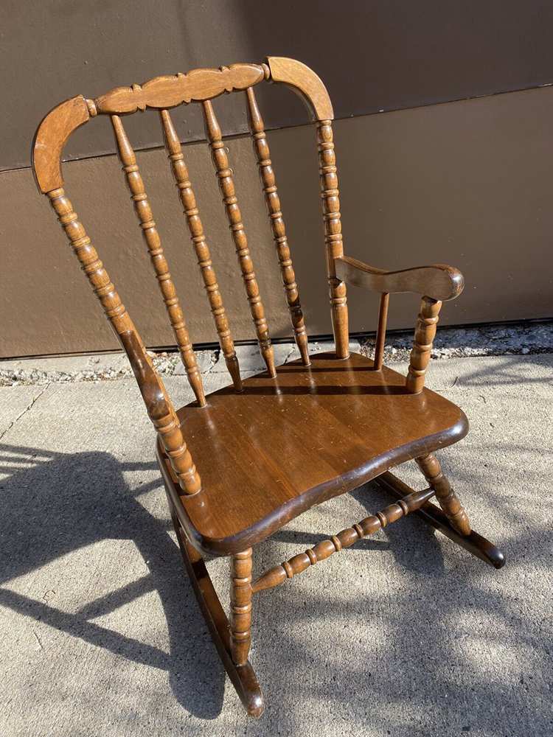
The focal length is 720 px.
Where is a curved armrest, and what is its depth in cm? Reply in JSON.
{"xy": [403, 279], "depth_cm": 91.1}
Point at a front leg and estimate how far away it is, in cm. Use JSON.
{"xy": [240, 606], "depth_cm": 91.5}
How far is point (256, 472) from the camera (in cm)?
88.4
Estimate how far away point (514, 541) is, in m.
1.102
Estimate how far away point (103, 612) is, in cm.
109.4
